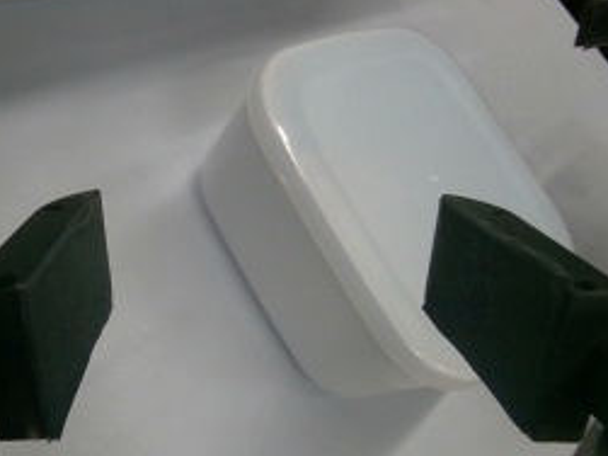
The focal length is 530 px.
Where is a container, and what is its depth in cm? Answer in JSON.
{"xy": [376, 171], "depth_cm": 17.1}
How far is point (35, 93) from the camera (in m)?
0.20
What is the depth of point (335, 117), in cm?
17.2
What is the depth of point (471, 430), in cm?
23.2
